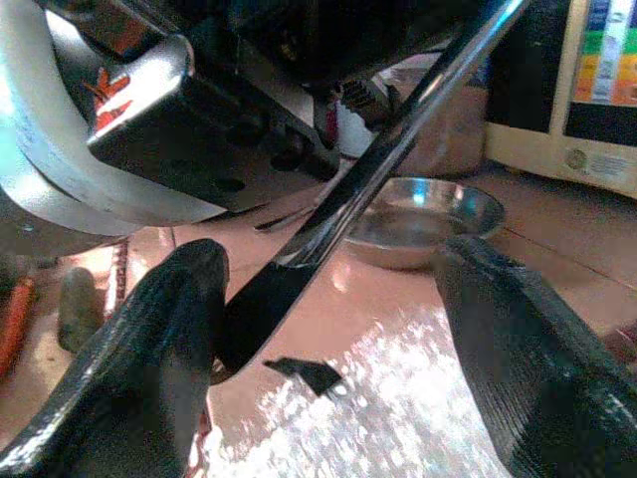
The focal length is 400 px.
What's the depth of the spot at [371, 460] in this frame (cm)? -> About 16.4 cm
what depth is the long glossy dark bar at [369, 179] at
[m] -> About 0.086 m
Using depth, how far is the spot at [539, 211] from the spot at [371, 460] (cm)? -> About 32.3 cm
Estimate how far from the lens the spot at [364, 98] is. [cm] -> About 12.6 cm
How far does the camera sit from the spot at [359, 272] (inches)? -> About 12.6 in
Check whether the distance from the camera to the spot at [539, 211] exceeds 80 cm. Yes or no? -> No
